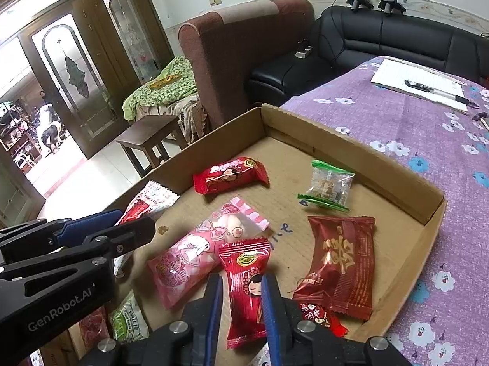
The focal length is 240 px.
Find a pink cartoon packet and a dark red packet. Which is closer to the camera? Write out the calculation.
Pink cartoon packet: pixel (184, 265), depth ~ 15.7 cm
Dark red packet: pixel (337, 283), depth ~ 12.8 cm
Compare the depths: 12.8 < 15.7
Answer: dark red packet
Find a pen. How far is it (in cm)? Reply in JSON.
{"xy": [413, 85], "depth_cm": 29.3}
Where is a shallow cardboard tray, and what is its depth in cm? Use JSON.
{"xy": [406, 206], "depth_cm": 16.0}
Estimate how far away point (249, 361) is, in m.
0.125
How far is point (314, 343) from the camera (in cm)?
6.5
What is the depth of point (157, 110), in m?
1.648
